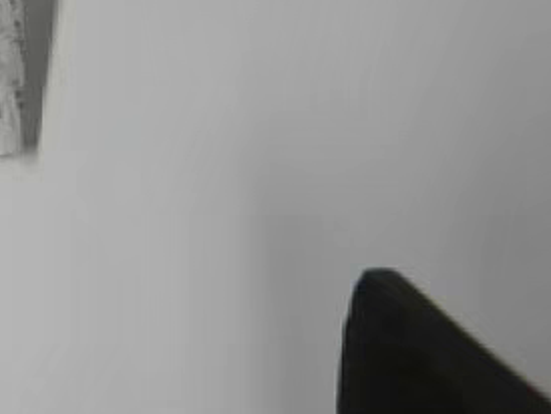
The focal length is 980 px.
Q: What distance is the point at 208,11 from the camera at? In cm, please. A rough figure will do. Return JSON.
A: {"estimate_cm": 27}
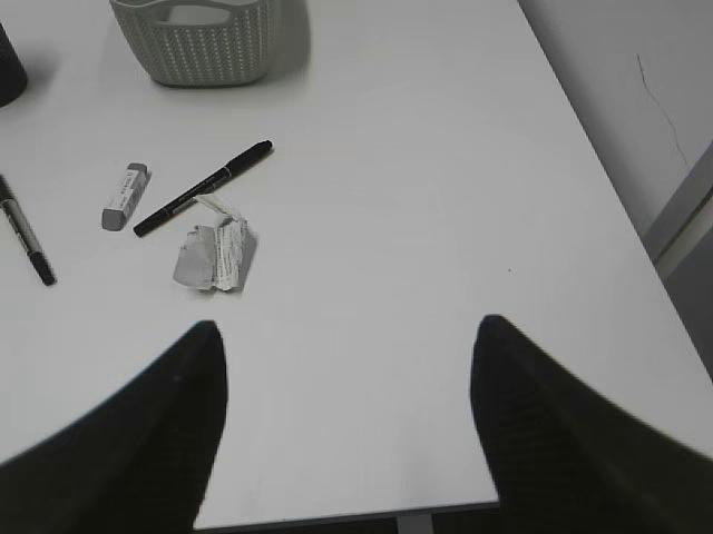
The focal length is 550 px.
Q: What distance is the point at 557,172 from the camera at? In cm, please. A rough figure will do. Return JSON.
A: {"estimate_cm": 47}
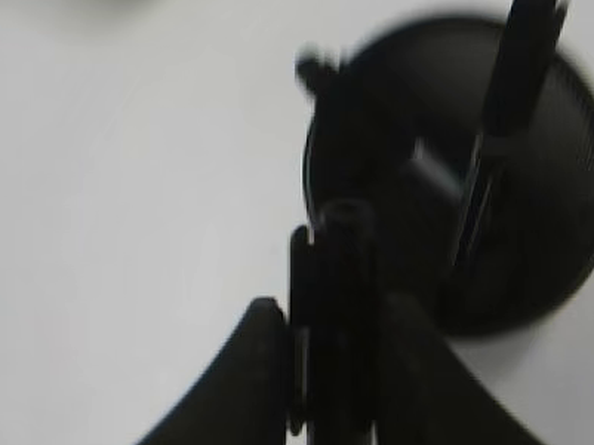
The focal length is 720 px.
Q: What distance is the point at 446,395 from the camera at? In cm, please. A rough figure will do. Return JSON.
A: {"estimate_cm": 9}
